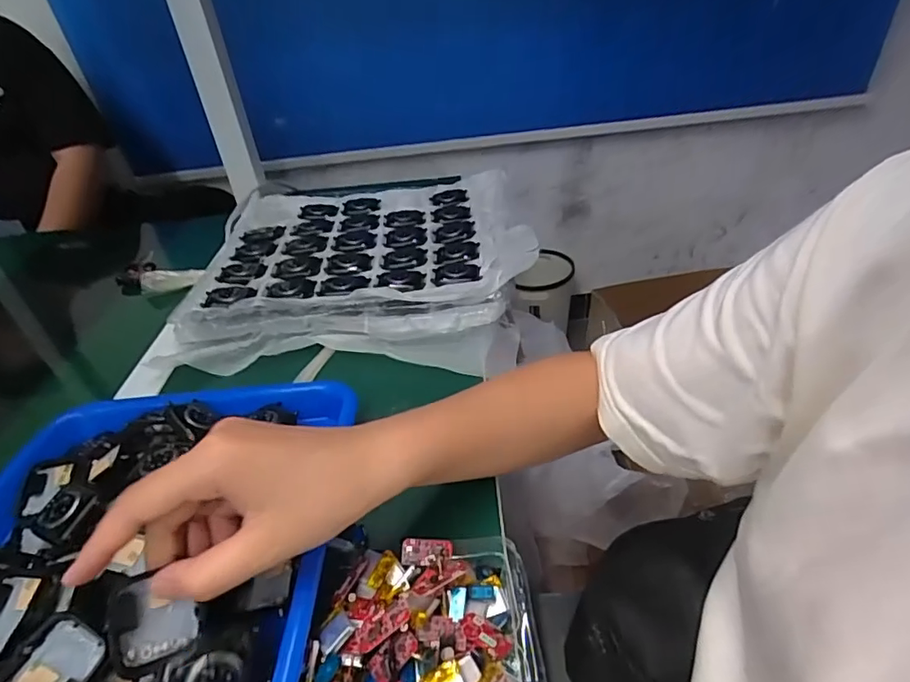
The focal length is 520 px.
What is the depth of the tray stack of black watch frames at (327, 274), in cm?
54.0
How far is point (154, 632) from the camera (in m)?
0.232
